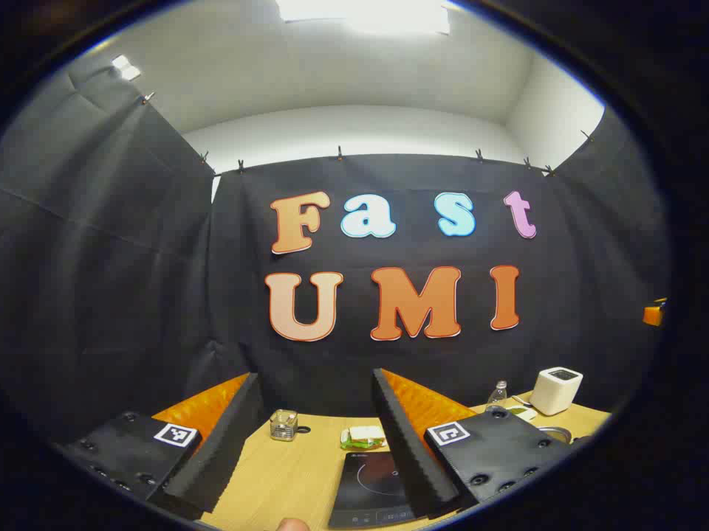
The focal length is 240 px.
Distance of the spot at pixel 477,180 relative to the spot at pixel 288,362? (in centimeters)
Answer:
approx. 135.1 cm
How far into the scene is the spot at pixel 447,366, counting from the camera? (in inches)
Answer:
approx. 32.7 in
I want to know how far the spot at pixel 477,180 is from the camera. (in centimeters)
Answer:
approx. 105.8 cm
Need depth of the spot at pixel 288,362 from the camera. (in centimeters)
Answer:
approx. 87.0 cm
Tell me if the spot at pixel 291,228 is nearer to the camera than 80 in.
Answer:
yep
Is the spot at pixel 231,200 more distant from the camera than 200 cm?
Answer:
nope
